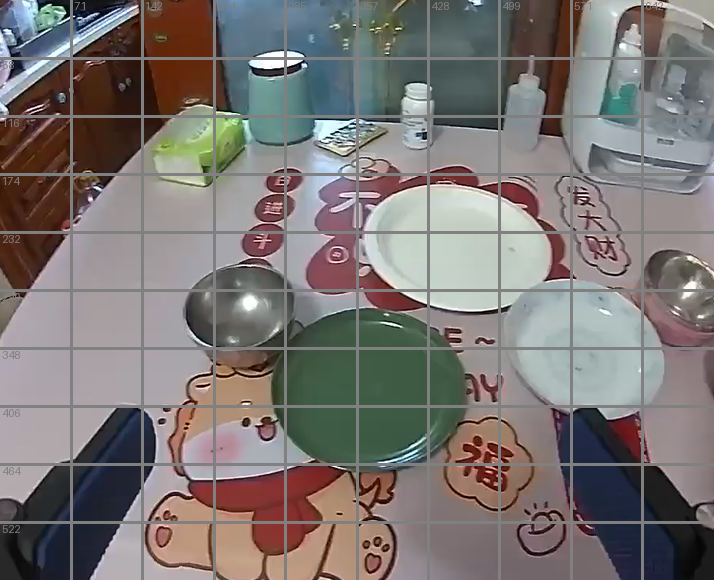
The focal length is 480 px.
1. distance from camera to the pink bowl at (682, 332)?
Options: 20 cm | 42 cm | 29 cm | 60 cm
42 cm
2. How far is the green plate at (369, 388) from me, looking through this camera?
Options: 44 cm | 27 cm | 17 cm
44 cm
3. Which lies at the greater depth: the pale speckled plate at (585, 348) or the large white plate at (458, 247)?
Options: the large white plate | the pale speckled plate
the large white plate
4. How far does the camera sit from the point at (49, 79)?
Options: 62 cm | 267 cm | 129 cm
129 cm
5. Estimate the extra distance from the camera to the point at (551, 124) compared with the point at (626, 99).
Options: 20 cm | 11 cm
20 cm
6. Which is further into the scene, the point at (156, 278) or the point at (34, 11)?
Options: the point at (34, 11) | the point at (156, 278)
the point at (34, 11)
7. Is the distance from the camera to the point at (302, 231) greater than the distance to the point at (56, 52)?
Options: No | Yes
No
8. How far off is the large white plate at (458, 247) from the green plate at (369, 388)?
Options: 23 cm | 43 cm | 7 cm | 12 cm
23 cm
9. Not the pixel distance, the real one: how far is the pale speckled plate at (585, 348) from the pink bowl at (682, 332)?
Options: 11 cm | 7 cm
11 cm
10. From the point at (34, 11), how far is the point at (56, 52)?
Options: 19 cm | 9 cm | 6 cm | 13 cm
19 cm
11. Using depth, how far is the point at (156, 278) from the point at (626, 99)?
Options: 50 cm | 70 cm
70 cm
